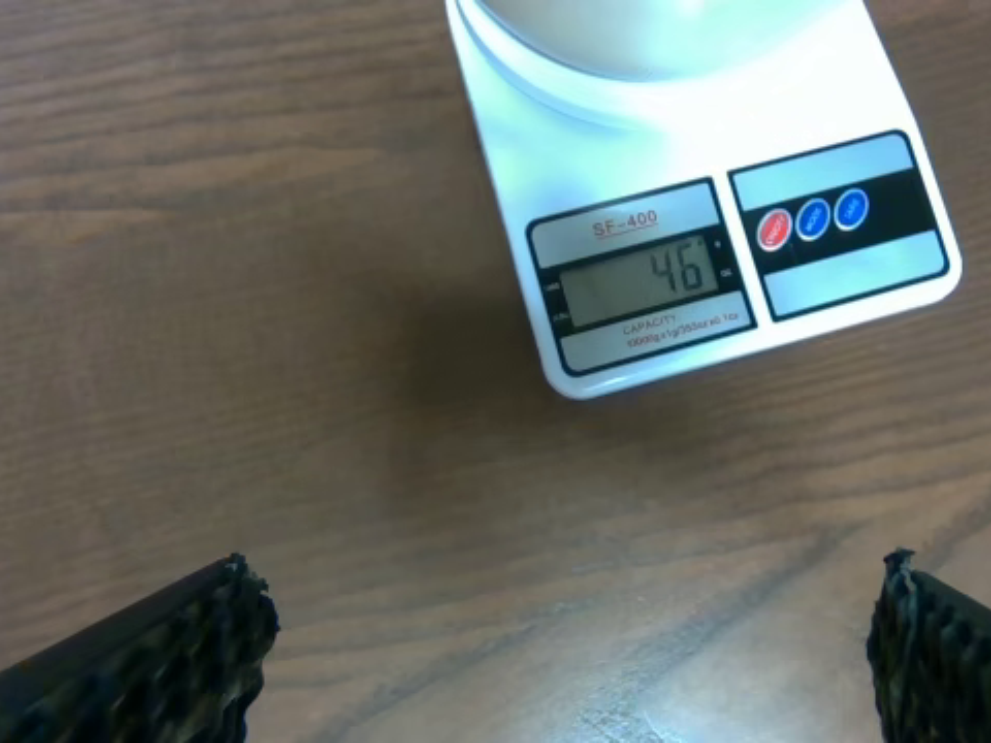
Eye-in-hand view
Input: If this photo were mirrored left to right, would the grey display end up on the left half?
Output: yes
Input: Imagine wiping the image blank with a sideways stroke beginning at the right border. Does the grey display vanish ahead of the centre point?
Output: yes
